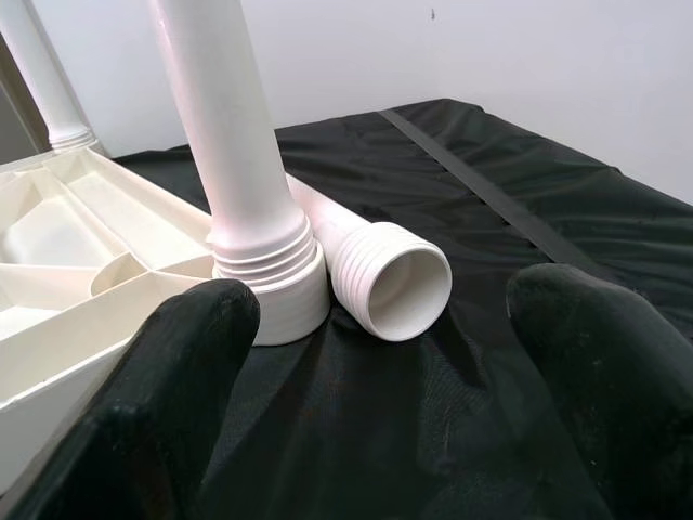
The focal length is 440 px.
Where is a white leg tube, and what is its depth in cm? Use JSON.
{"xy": [20, 26], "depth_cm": 47.1}
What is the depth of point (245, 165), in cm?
19.0
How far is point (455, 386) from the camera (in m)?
0.189
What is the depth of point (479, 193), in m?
0.360
